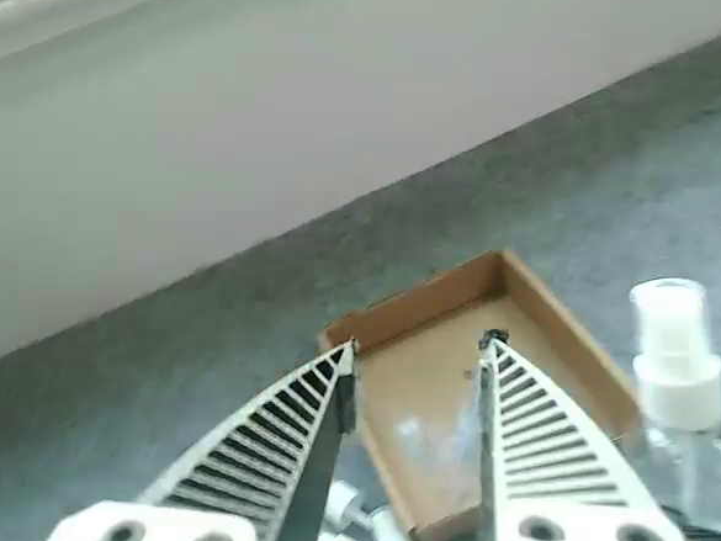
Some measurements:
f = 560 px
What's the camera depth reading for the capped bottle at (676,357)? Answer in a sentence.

The photo places the capped bottle at (676,357) at a depth of 15.9 centimetres.

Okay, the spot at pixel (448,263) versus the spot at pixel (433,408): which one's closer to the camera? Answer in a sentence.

Depth-wise, of the spot at pixel (448,263) and the spot at pixel (433,408), the nearer is the spot at pixel (433,408).

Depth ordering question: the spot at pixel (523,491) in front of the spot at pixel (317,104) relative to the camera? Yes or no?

yes

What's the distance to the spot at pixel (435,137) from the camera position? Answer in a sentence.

Judging by eye, the spot at pixel (435,137) is 52.9 centimetres from the camera.

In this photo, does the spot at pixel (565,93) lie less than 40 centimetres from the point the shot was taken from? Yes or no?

no

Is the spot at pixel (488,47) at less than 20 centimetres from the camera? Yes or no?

no

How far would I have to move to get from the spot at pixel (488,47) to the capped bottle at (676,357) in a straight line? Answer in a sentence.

As the crow flies, the spot at pixel (488,47) to the capped bottle at (676,357) is 39.8 centimetres.

